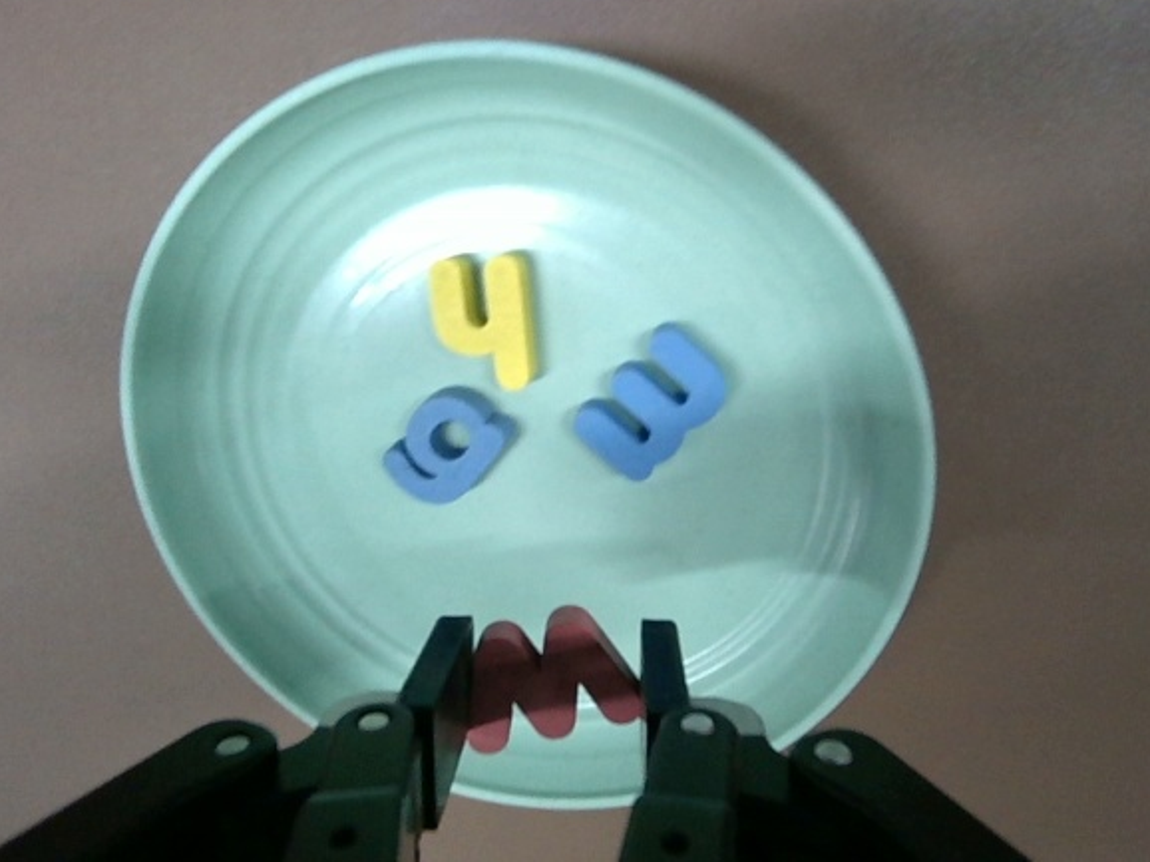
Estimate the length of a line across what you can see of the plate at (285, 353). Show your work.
Physical size ≈ 19.0 cm
Edge pixels: (121, 366), (928, 407)
Apparent size = √((928 − 121)² + (407 − 366)²) = 808 px
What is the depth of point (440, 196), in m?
0.187
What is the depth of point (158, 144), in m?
0.199
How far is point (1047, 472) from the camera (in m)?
0.194
